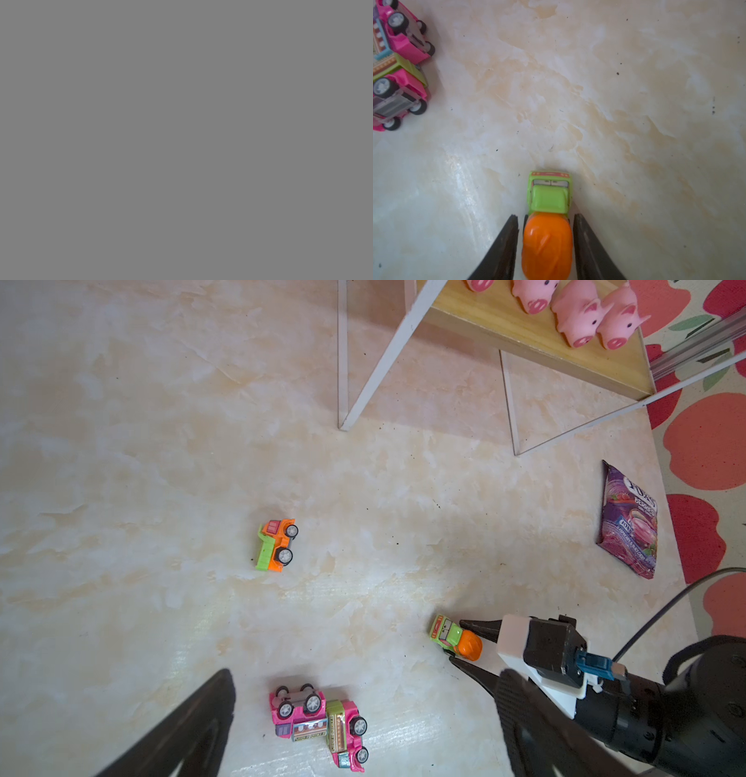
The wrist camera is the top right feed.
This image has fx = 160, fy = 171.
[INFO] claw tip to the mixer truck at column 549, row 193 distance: 21 millimeters
